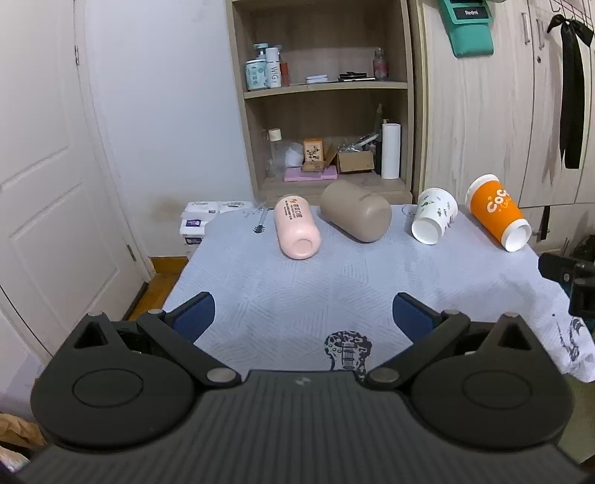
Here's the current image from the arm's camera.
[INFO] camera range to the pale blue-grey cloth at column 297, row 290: 36.1 centimetres.
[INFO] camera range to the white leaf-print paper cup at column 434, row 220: 38.7 centimetres.
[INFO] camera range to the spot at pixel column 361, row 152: 88.9 centimetres.
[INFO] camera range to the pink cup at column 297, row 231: 39.0 centimetres.
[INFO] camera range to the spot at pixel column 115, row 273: 123.7 centimetres.
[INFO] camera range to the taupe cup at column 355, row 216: 41.1 centimetres.
